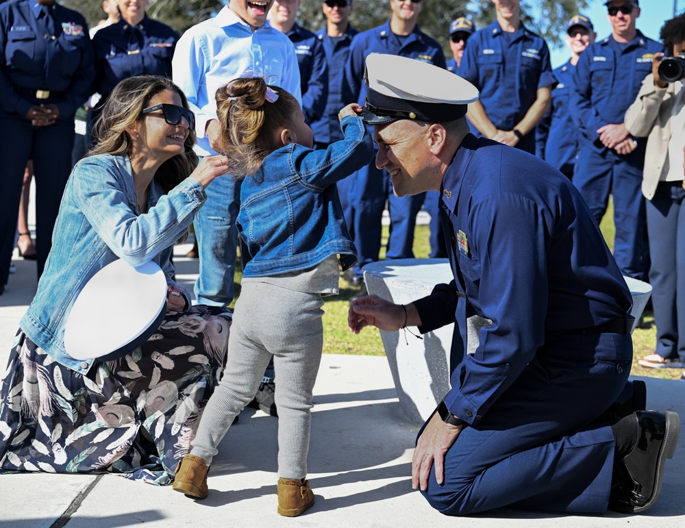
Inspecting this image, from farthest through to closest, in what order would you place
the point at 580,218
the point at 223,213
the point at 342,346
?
the point at 342,346
the point at 223,213
the point at 580,218

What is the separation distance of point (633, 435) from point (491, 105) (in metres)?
4.38

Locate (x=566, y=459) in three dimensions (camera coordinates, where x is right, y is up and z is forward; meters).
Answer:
(0.75, -0.65, 2.69)

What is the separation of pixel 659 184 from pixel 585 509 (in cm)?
300

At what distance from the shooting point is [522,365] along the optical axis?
2.52 meters

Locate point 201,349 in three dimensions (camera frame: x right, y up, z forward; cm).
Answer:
(-53, -32, 306)

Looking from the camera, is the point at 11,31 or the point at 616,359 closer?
the point at 616,359

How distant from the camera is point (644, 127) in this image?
539cm

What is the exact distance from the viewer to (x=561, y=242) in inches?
101

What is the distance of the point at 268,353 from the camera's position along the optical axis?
2.79 m

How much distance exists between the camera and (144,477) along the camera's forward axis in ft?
9.69

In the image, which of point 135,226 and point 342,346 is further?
point 342,346

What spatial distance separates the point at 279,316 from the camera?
269 cm

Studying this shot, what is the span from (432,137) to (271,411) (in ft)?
5.41

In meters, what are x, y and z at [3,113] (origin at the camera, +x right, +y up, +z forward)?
(-2.48, 1.10, 5.94)

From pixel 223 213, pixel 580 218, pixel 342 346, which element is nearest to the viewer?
pixel 580 218

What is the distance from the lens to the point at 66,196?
303 cm

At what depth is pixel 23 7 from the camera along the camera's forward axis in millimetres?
5969

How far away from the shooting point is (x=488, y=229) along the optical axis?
8.11ft

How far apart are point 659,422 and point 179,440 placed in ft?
5.57

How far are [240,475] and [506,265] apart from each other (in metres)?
1.34

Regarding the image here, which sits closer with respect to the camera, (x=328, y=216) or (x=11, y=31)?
(x=328, y=216)

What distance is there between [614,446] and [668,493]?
419 mm
